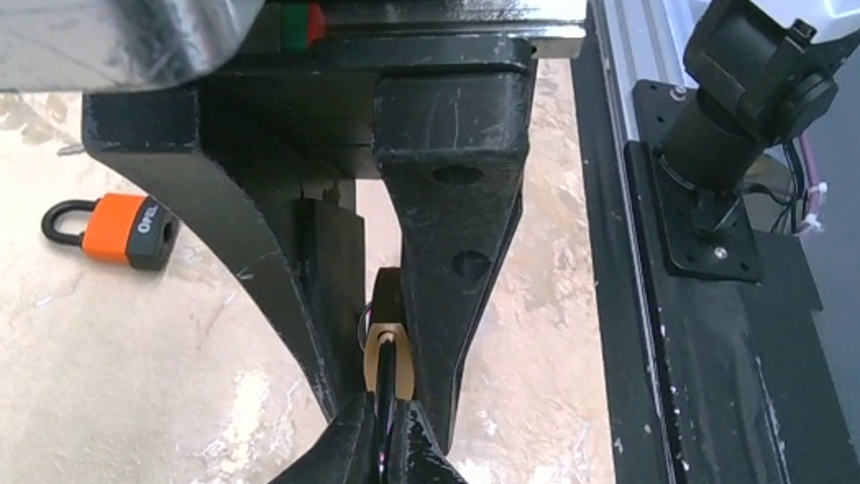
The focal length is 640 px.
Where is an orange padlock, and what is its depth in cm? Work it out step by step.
Position in the image: (133, 232)
Opposite edges: (47, 211), (174, 240)
Apparent span = sqrt((174 - 47)^2 + (240 - 211)^2) = 130 px
Actual span: about 7.4 cm
Distance = focal length * actual span / apparent span = 640 * 7.4 / 130 = 36.4 cm
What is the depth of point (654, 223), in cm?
45.6
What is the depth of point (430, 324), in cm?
14.2
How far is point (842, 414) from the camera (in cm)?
39.1
